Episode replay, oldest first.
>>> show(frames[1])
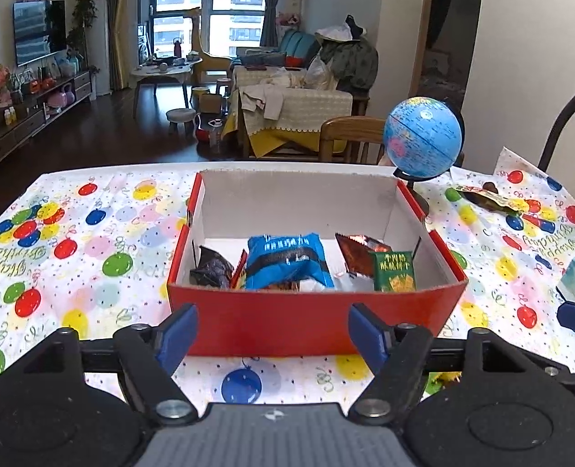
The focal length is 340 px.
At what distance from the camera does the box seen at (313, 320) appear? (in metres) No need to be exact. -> 0.3
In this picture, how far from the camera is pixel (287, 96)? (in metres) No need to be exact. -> 2.0
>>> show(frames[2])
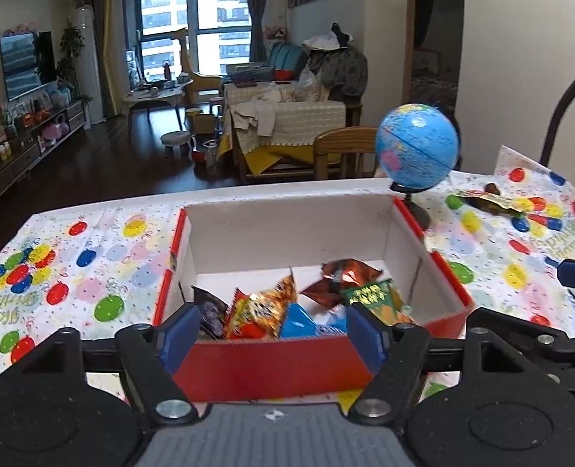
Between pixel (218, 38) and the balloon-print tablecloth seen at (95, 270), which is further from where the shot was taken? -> pixel (218, 38)
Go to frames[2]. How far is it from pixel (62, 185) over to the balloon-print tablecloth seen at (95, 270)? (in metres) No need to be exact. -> 2.6
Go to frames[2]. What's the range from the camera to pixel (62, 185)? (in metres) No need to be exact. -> 2.4
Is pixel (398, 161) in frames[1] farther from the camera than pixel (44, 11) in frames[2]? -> No
